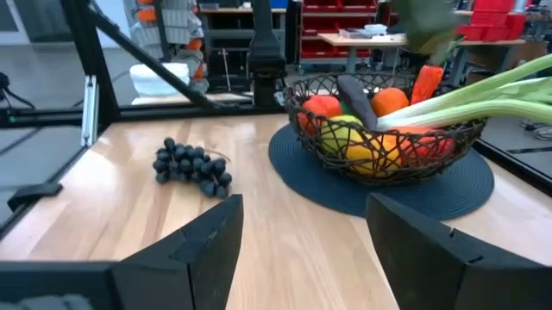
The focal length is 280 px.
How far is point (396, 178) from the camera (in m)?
0.383
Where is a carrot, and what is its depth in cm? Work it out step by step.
Location: (424, 82)
Edges: (416, 81), (436, 89)
Size in the image = sqrt((436 - 416)^2 + (89 - 81)^2) = 22 px
Actual size ≈ 3.6 cm
Depth = focal length * actual size / size in the image = 280 * 3.6 / 22 = 45.8 cm
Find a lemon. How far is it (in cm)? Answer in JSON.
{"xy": [366, 154], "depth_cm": 35.6}
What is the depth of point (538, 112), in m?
0.302
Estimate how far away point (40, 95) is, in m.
3.092
